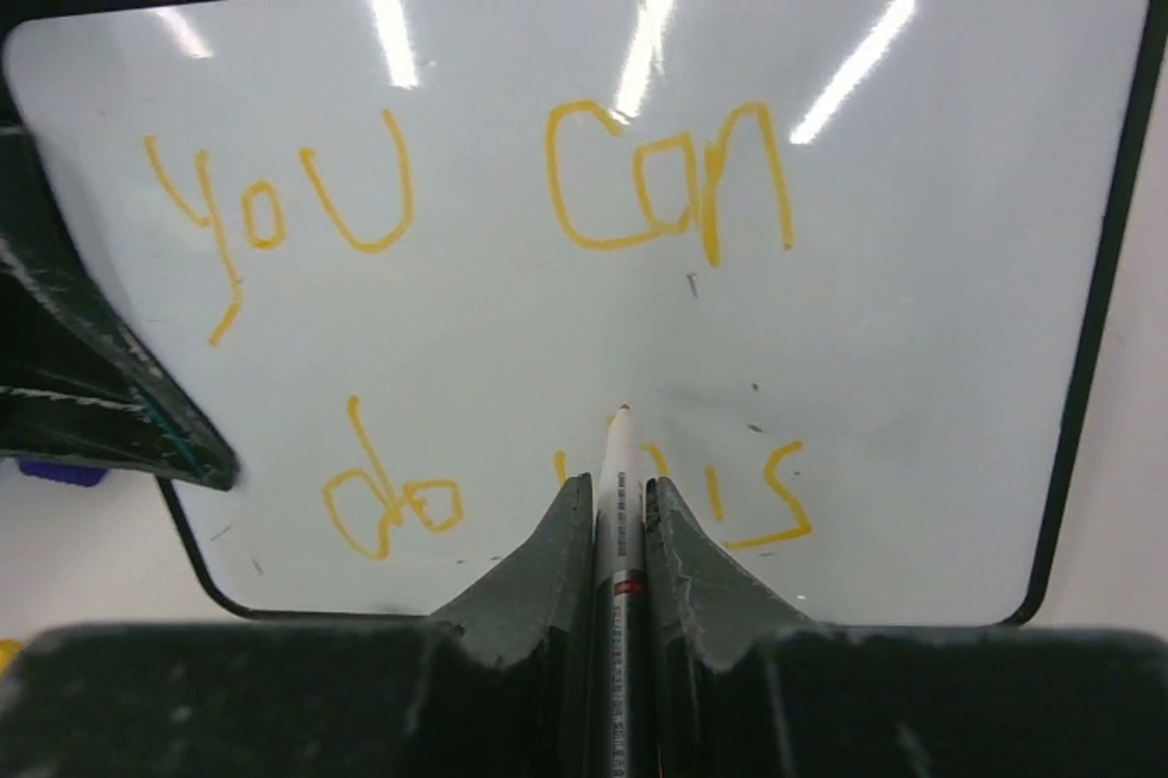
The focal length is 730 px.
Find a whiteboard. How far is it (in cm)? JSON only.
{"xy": [461, 220], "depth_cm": 21.6}
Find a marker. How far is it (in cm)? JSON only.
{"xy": [620, 745], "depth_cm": 8.2}
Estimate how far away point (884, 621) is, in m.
0.260
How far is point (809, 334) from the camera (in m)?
0.219
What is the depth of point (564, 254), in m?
0.217
